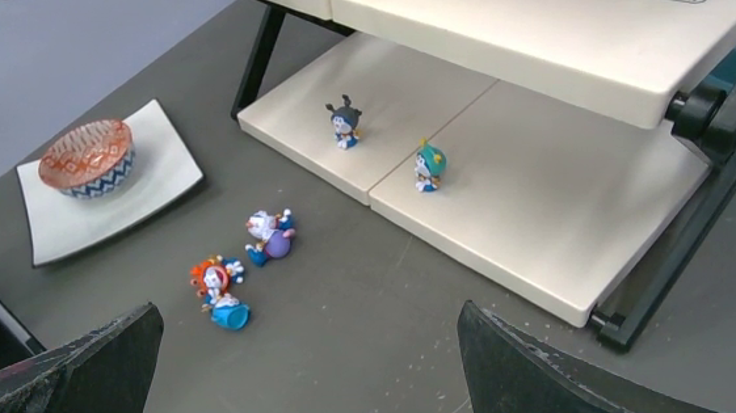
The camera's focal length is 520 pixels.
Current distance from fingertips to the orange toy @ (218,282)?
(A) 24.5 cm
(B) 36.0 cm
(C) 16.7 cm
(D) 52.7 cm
(B)
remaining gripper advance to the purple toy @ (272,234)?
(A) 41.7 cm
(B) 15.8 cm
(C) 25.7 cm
(C)
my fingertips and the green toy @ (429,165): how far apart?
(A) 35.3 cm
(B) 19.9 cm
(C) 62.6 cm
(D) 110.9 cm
(A)
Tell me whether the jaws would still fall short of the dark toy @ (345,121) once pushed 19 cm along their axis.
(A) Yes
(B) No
(A)
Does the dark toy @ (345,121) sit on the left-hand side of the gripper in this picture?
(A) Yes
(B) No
(B)
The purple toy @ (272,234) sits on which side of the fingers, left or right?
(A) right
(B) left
(B)
